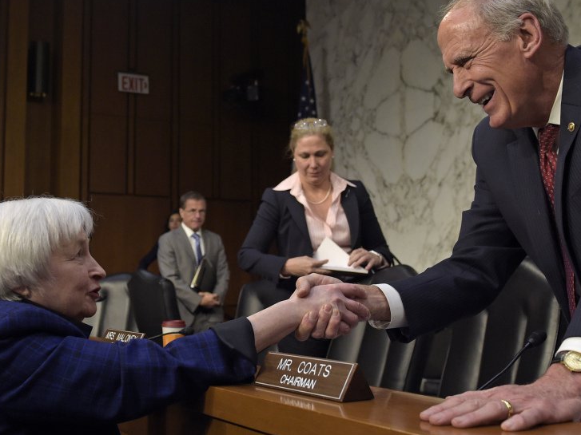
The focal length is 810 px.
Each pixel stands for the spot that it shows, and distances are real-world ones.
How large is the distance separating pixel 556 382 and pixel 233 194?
371 inches

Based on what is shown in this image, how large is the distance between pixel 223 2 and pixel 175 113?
1659 mm

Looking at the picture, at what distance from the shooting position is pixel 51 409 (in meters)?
1.51

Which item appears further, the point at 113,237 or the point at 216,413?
the point at 113,237

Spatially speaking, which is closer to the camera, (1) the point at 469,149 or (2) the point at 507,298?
(2) the point at 507,298

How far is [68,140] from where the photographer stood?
9.55 meters

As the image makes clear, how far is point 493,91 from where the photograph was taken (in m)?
1.73

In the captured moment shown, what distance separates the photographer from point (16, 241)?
1.71 m

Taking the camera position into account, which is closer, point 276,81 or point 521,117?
point 521,117

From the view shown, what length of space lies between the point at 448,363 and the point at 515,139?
0.78 metres

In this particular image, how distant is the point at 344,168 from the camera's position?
23.1 ft

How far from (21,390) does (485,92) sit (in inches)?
43.7

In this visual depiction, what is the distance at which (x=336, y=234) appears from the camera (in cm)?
386

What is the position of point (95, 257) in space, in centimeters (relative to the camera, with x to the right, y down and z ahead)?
(-225, 46, 942)

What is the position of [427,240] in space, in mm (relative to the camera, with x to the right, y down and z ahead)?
(998, 169, 5921)

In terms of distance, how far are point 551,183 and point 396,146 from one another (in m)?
4.70

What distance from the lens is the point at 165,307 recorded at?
364cm

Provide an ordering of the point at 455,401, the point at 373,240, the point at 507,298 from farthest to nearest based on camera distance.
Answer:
1. the point at 373,240
2. the point at 507,298
3. the point at 455,401

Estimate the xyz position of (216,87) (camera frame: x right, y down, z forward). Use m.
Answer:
(-0.96, -1.70, 10.59)

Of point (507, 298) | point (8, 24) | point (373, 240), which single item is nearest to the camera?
point (507, 298)

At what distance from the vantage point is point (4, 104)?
9293mm

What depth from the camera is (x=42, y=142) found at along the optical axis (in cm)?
966

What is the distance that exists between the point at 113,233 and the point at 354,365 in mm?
8622
